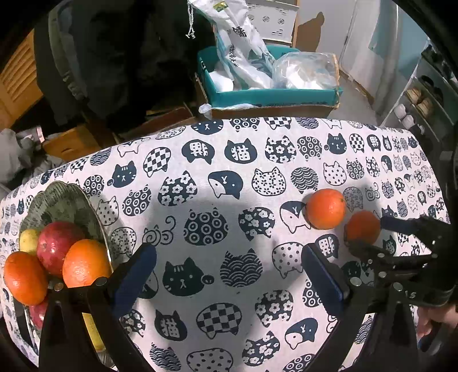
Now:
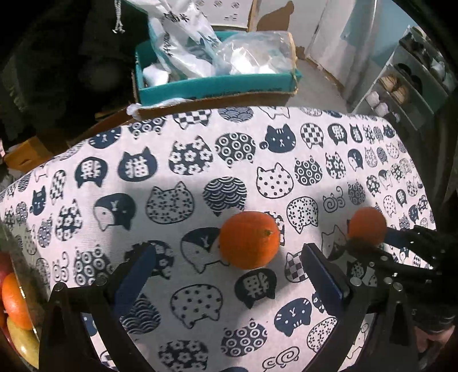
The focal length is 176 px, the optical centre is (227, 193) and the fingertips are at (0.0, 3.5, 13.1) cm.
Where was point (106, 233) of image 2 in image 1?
[219, 200]
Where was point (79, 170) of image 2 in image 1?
[187, 148]
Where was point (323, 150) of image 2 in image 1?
[364, 154]
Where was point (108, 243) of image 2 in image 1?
[222, 207]
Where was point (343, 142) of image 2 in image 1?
[377, 150]
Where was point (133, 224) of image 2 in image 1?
[242, 194]
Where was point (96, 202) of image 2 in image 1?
[208, 175]
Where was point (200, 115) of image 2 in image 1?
[283, 120]
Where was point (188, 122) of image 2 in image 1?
[276, 125]
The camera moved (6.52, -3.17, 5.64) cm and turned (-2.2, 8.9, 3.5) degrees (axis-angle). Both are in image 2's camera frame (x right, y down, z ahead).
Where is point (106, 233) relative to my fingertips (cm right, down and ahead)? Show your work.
In image 1: (219, 200)
Lens distortion: too large to triangulate
Depth by eye: about 11.6 cm
Right of the camera: about -9.9 cm
Down from the camera: about 3.3 cm
Offset = (right, down, depth) - fingertips = (-9.9, 3.3, 11.6) - (0.0, 3.5, 13.1) = (-9.9, -0.2, -1.5) cm
Between the fingers? no
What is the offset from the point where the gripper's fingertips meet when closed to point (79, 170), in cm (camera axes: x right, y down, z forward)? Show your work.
In image 1: (187, 148)
Lens distortion: too large to triangulate
Depth by eye: about 12.5 cm
Right of the camera: about -14.5 cm
Down from the camera: about -2.2 cm
Offset = (right, down, depth) - fingertips = (-14.5, -2.2, 12.5) - (0.0, 3.5, 13.1) = (-14.5, -5.7, -0.6) cm
Between the fingers? no
